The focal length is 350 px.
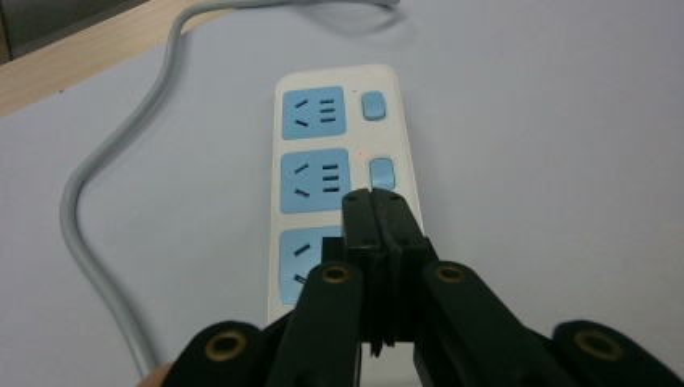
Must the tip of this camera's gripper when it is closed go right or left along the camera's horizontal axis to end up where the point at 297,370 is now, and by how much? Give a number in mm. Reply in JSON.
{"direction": "left", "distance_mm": 17}

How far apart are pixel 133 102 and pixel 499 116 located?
0.820 ft

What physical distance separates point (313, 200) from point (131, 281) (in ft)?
0.37

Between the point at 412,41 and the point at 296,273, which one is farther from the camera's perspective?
the point at 412,41

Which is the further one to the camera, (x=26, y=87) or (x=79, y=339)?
(x=26, y=87)

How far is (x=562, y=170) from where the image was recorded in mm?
196

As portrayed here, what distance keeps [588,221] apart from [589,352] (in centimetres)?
15.7

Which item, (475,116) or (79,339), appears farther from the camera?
(475,116)

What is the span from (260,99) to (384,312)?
0.19 m

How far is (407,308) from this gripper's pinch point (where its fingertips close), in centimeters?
3.9

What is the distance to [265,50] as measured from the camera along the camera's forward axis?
259 millimetres

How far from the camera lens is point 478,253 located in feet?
0.59

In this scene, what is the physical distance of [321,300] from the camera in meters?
0.07

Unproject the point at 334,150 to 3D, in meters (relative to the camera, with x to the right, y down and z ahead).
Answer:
(-0.003, -0.022, 0.180)

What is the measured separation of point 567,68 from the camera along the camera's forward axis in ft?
0.75

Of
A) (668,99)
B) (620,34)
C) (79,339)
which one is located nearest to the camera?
(79,339)

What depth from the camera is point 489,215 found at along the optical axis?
0.617 ft

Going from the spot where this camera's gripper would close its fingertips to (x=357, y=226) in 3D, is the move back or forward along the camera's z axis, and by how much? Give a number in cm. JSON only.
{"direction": "back", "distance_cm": 2.1}

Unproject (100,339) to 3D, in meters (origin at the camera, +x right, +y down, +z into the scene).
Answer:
(-0.122, 0.075, 0.176)

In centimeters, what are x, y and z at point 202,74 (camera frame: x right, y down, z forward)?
(-10.1, -8.6, 25.4)

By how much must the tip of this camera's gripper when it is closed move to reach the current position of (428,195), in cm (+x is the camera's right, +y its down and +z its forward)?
(3.9, -0.5, 8.4)

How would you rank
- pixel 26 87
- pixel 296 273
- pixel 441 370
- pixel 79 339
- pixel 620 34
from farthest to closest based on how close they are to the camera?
pixel 26 87 → pixel 620 34 → pixel 79 339 → pixel 296 273 → pixel 441 370

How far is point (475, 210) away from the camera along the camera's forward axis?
19.0 cm

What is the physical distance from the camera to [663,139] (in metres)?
0.20

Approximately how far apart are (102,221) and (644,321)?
0.29 metres

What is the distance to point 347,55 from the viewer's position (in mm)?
250

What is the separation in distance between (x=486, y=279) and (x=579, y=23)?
8.10 inches
